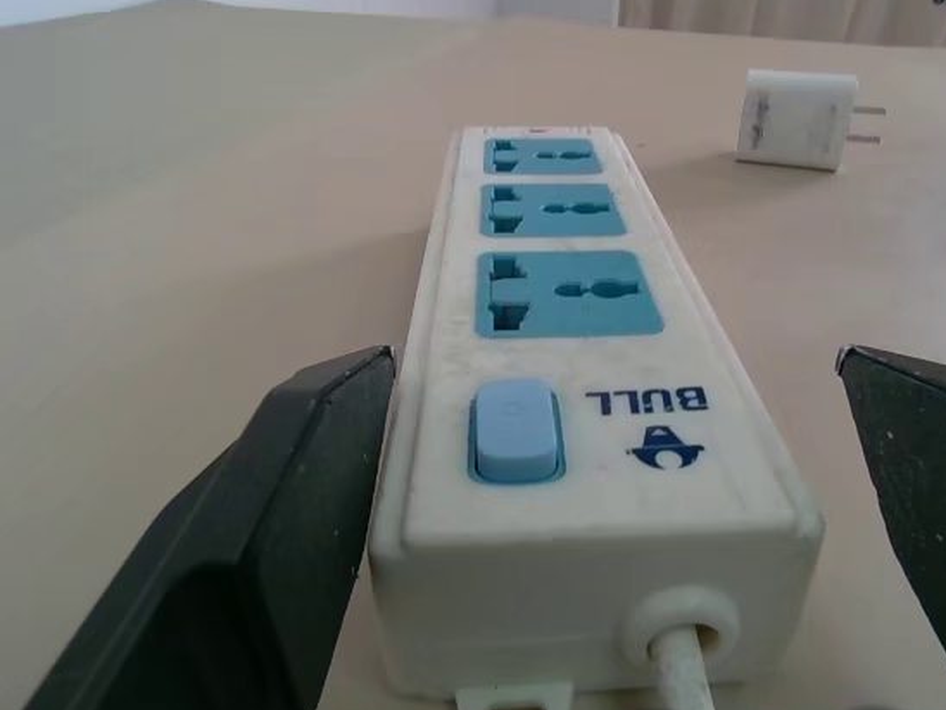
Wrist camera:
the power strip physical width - 2 in
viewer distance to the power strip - 4 in
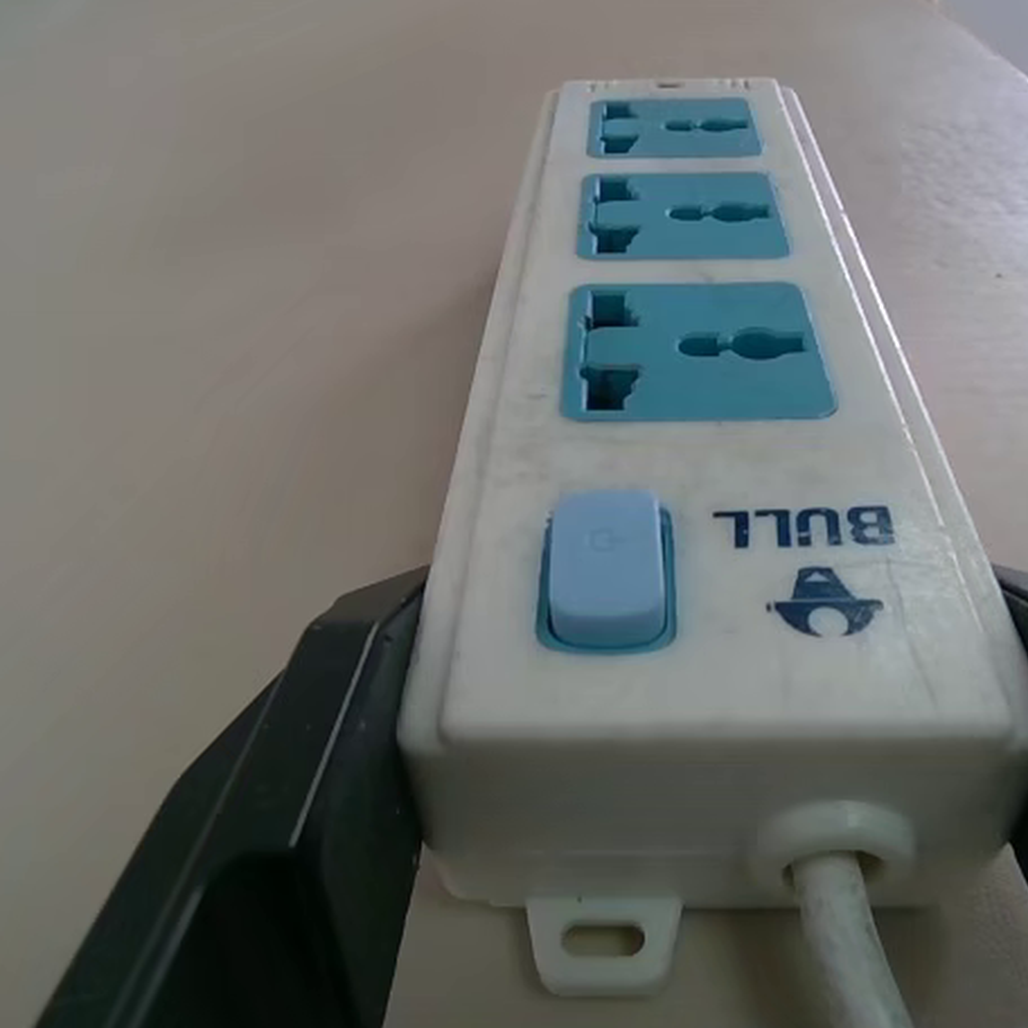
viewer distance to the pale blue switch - 3 in
